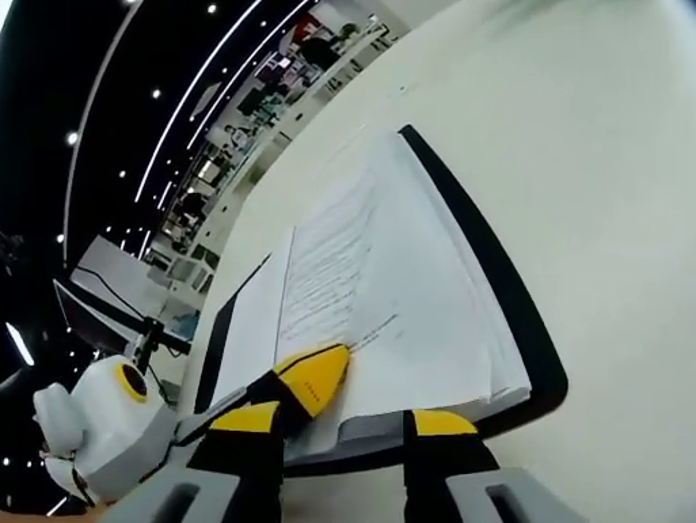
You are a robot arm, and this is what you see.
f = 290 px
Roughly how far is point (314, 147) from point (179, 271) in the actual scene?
3065 millimetres
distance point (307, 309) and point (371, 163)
176 millimetres
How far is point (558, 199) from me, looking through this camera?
124 millimetres
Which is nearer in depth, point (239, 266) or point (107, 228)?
Point (239, 266)
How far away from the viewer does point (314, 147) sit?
648 millimetres
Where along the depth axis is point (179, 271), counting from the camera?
3006 millimetres
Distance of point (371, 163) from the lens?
309 millimetres
